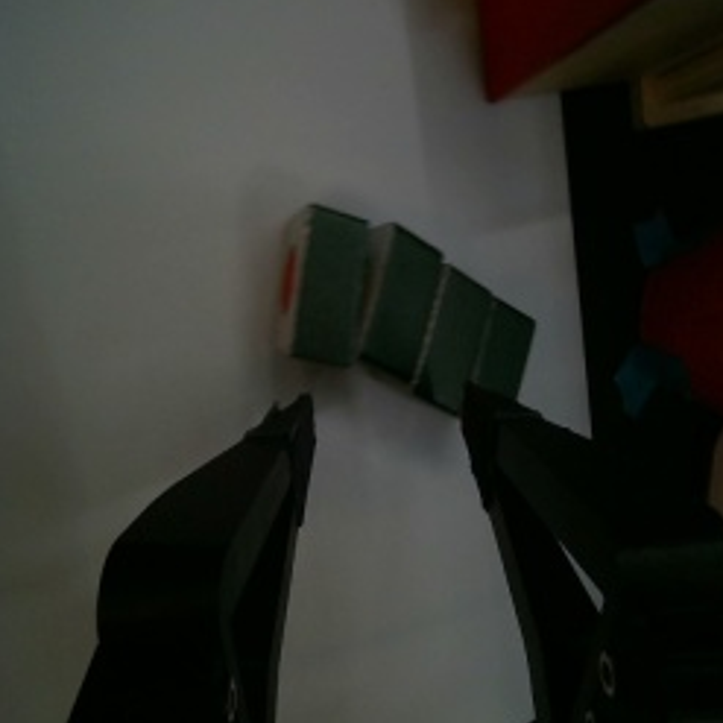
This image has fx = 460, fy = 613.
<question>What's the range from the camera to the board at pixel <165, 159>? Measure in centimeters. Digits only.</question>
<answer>15.5</answer>
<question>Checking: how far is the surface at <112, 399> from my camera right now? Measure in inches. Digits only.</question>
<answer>6.1</answer>
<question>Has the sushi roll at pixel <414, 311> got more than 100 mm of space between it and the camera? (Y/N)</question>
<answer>Y</answer>
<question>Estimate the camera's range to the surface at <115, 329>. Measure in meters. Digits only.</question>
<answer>0.154</answer>
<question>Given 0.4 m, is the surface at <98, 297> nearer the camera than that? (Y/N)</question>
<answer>Y</answer>
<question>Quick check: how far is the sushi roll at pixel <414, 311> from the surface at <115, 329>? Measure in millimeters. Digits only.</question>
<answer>101</answer>
